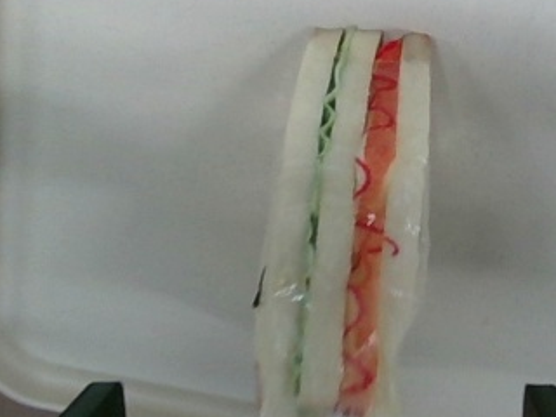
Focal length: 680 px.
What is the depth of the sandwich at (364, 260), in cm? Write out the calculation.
Actual size ≈ 5.3 cm
Endpoints: (265, 245), (426, 270)
Apparent size = sqrt((426 - 265)^2 + (270 - 245)^2) = 163 px
Distance = focal length * actual size / apparent size = 680 * 5.3 / 163 = 22.1 cm
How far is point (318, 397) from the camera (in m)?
0.20
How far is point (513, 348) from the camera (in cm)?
31.8
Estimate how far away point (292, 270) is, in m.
0.21
